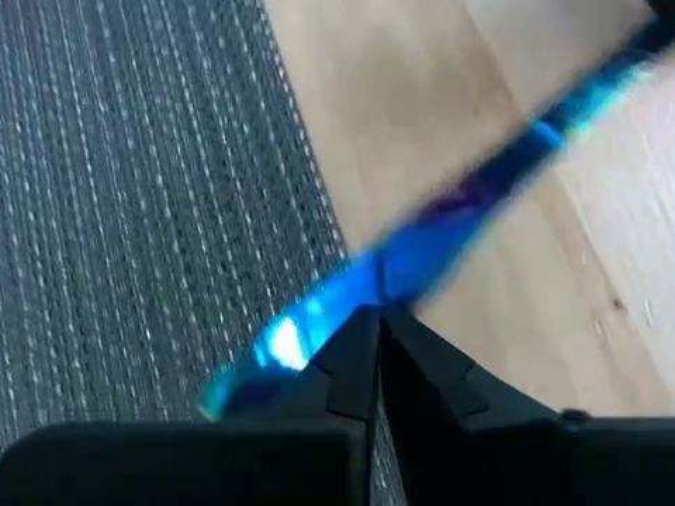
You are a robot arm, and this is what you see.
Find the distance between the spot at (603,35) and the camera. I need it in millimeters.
123 millimeters.
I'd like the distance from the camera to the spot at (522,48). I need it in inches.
The spot at (522,48) sits about 5.0 inches away.
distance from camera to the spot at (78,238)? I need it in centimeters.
13.8 centimeters or so.
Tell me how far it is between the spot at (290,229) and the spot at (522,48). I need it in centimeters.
About 8.3 centimeters.
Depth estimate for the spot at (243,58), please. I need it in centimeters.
I'd say 14.1 centimeters.
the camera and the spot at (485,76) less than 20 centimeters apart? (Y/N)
Y
